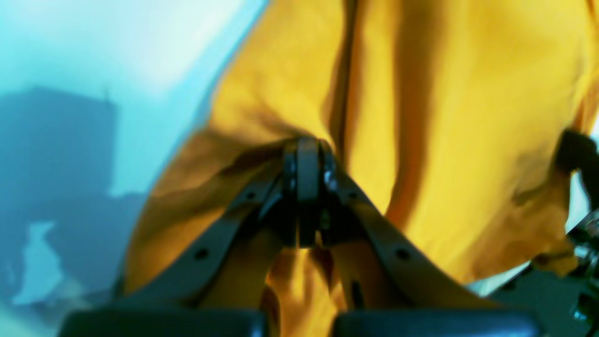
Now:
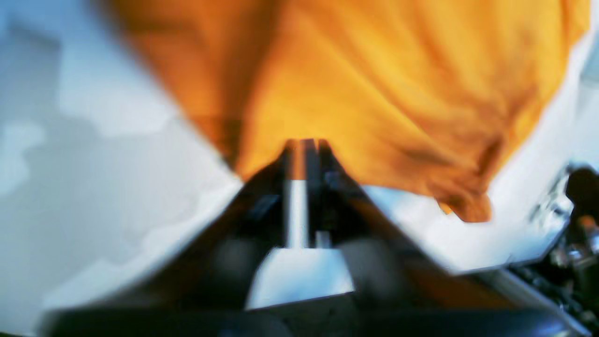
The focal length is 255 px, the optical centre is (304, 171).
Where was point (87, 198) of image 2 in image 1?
out of view
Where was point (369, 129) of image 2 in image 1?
[485, 145]
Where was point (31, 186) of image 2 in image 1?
out of view
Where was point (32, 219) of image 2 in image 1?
out of view
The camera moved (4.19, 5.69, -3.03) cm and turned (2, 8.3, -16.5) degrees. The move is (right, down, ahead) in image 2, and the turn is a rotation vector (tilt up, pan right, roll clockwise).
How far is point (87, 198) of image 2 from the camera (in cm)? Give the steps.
Same point in image 1: out of view, so can't triangulate
Estimated depth: about 14.5 cm
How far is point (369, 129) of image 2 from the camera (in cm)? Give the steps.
Same point in image 1: (485, 145)
Lens distortion: small
With the camera's turn undone = (485, 145) rotated by (-2, -8.3, 16.5) degrees = (433, 199)
Disparity in y = 199 - 129 = 70 px
Pixels from centre = 199 - 171 = 28 px
Depth = (focal length * move down - pixels from centre * move ahead) / disparity = (255 * 5.69 - 28 * (-3.03)) / 70 = (1450.95 - (-84.84)) / 70 = 1535.79 / 70 = 21.9 cm
